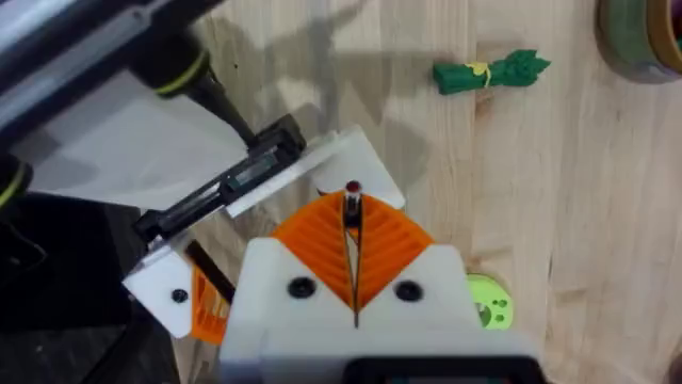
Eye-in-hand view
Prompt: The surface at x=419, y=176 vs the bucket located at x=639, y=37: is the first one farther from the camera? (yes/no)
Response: yes

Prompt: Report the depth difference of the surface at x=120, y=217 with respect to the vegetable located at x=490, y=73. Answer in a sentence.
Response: How much farther the surface at x=120, y=217 is than the vegetable located at x=490, y=73 from the camera: 93.7 cm.

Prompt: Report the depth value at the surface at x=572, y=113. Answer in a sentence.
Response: From the lens, the surface at x=572, y=113 is about 39.4 cm away.

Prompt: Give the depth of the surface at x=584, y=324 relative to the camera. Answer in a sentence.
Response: In camera coordinates, the surface at x=584, y=324 has a depth of 46.6 cm.

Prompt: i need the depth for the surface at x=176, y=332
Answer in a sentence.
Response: In camera coordinates, the surface at x=176, y=332 has a depth of 24.8 cm.

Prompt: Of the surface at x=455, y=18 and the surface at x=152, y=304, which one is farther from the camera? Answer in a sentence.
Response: Of the pair the surface at x=152, y=304 and the surface at x=455, y=18, the one farther out is the surface at x=455, y=18.

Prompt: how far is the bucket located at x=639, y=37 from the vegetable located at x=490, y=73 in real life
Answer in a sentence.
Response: The distance of the vegetable located at x=490, y=73 from the bucket located at x=639, y=37 is about 11.5 cm.

